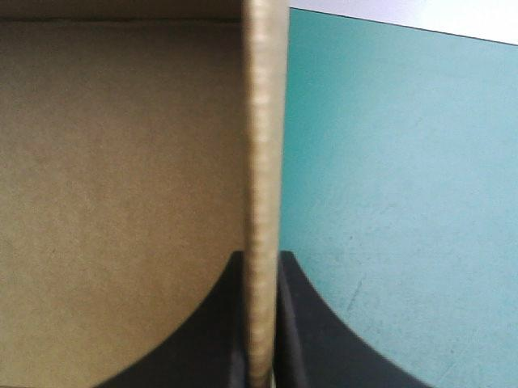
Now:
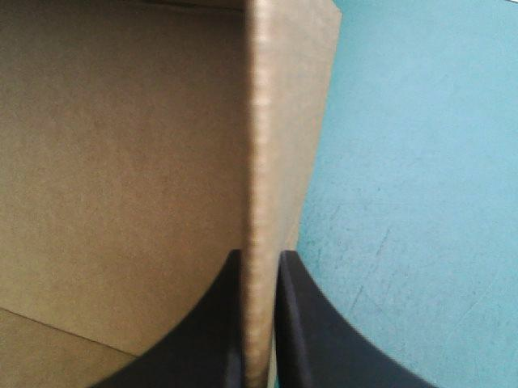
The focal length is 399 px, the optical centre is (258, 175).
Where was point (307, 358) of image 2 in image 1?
on the gripper
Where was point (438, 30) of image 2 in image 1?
[412, 72]
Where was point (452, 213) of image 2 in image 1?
[427, 263]
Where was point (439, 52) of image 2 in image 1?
[412, 94]
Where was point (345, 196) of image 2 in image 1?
[316, 245]
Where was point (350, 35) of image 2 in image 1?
[324, 81]
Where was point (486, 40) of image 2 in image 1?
[461, 80]
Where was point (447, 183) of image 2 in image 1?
[422, 230]
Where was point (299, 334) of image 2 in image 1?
on the gripper
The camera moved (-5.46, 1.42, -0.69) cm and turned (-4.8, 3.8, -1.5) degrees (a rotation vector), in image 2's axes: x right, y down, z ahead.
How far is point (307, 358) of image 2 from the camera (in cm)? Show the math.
Match in image 1: it moves with the camera, so can't triangulate
Estimated depth ~ 6.8 cm
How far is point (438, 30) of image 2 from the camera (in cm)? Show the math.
Match in image 1: (412, 72)
Lens distortion: small
With the camera's turn undone = (412, 72) rotated by (4.8, -3.8, 1.5) degrees = (389, 42)
Parallax in x = 389 - 438 = -49 px
Pixels from centre = 389 - 258 = 131 px
Depth = (focal length * move right - pixels from centre * move ahead) / parallax = (399 * (-5.46) - 131 * (-0.69)) / (-49) = (-2178.54 - (-90.39)) / (-49) = -2088.15 / (-49) = 42.6 cm
